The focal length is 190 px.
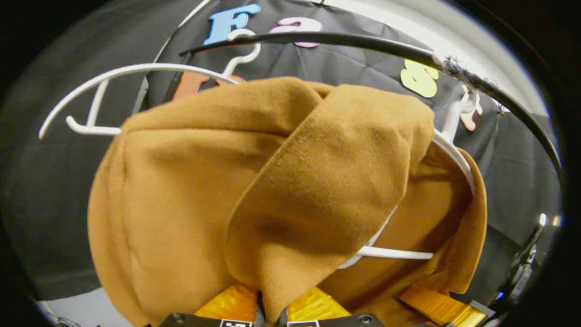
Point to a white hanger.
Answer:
(451, 148)

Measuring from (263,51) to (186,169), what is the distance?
27.47 inches

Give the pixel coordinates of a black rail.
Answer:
(373, 43)

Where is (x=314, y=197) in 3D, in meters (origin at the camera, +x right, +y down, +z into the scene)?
(0.009, 0.013, 0.066)

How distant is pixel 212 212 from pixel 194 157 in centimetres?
3.3

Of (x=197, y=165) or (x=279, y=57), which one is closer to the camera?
(x=197, y=165)

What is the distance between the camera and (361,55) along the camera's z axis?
57.4 centimetres

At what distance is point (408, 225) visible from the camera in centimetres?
11.3

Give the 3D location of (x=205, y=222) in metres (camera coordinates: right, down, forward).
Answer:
(-0.045, 0.034, 0.088)

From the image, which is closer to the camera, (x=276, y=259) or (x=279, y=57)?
(x=276, y=259)

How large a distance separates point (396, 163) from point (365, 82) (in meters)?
0.653

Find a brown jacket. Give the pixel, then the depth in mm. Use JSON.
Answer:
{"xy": [207, 196], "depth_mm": 88}

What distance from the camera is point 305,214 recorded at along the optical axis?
71mm

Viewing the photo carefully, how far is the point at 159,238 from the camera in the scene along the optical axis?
0.074m

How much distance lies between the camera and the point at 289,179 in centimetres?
6.6

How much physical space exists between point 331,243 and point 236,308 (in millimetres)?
59

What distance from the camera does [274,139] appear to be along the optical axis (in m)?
0.087

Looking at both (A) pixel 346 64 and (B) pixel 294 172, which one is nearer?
(B) pixel 294 172

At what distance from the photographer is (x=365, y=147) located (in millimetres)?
67

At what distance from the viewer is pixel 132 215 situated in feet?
0.228
